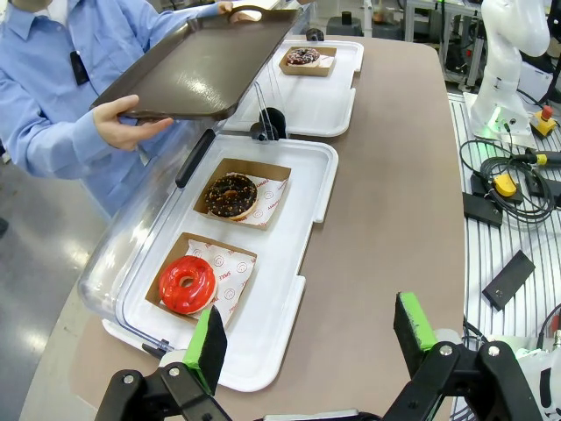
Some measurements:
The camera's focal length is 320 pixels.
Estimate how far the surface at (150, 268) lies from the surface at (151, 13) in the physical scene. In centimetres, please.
58.0 centimetres.

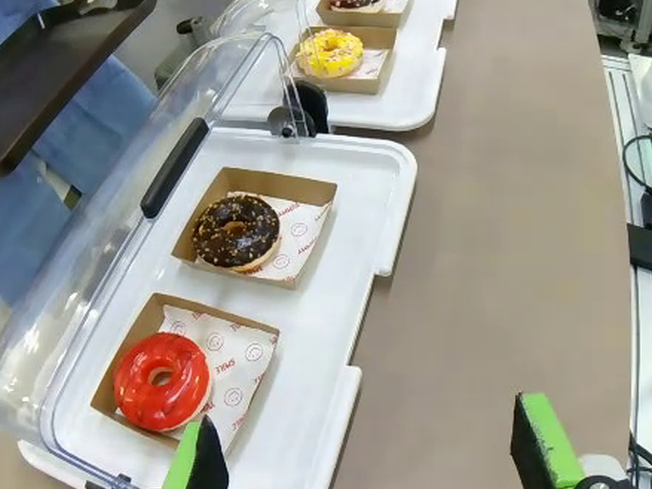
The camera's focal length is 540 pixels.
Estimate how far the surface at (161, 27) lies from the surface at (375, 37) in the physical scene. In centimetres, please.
146.7 centimetres.

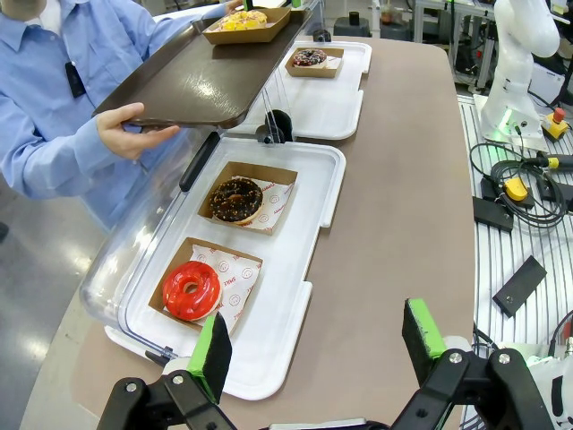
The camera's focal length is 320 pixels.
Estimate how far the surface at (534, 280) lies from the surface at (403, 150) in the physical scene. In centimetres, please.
40.0 centimetres.

